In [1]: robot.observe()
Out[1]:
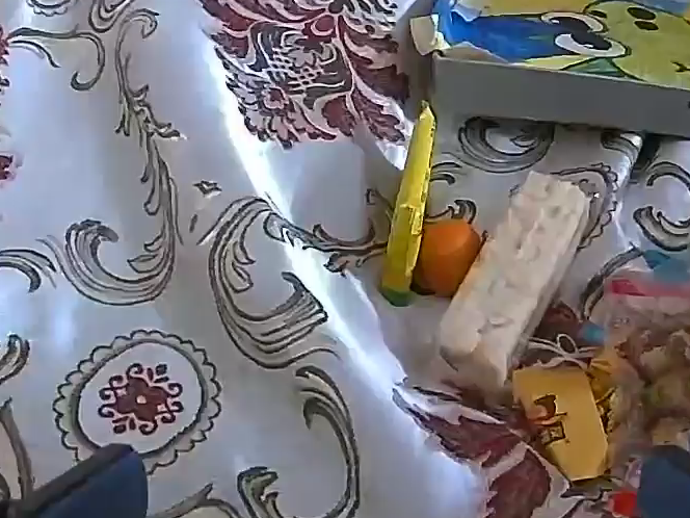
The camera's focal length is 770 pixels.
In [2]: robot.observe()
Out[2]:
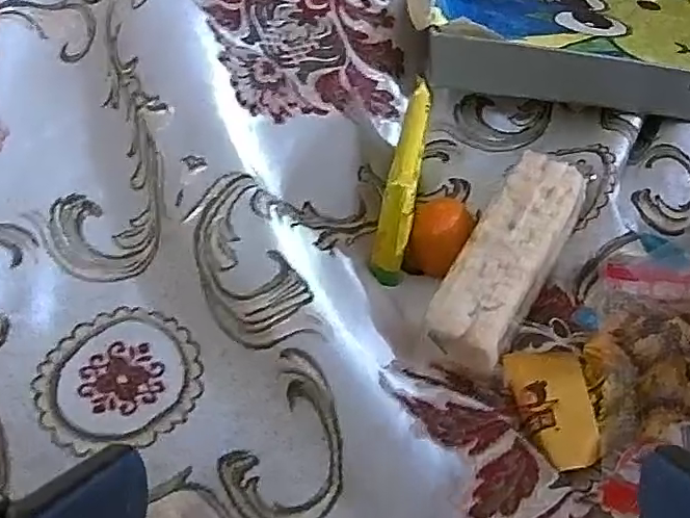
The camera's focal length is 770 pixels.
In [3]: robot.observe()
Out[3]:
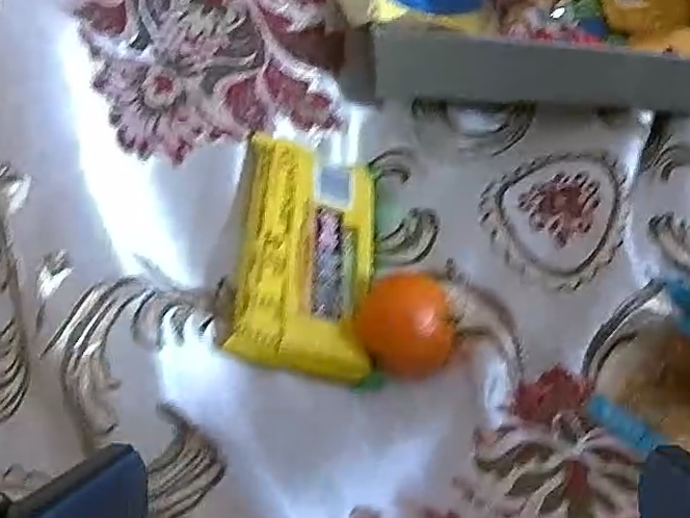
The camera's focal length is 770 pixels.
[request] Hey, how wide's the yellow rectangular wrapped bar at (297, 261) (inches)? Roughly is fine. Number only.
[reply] 2
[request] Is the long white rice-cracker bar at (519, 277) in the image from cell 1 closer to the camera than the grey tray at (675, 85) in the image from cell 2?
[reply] Yep.
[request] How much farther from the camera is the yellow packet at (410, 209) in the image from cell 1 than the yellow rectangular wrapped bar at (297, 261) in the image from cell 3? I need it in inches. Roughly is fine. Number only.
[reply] 3
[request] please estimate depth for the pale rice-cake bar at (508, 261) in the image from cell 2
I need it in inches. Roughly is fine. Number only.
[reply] 13
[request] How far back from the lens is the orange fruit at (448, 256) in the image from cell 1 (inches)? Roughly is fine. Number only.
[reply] 15
